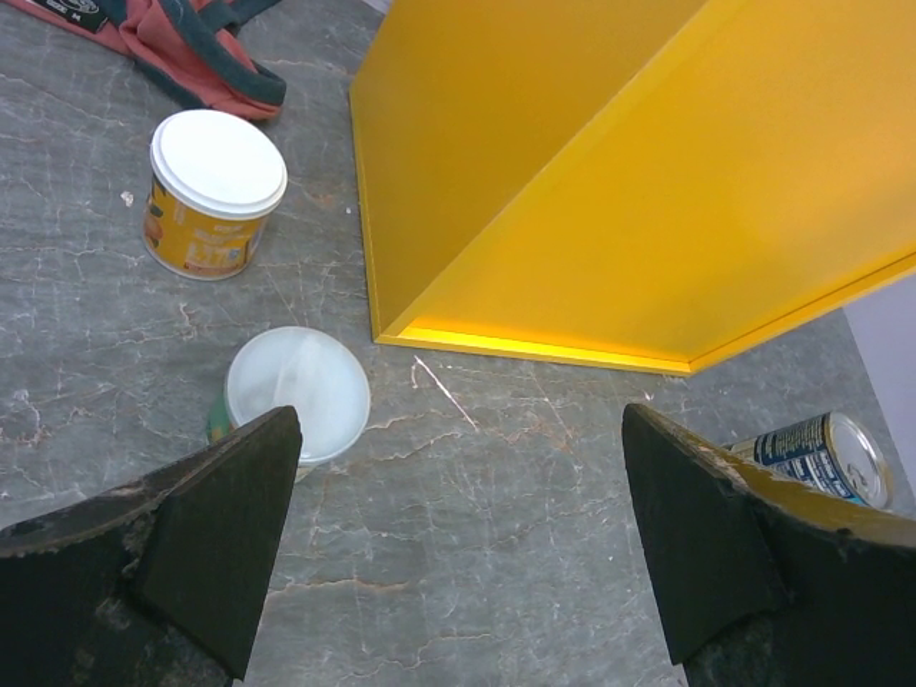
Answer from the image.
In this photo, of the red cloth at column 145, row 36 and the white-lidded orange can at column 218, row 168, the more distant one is the red cloth.
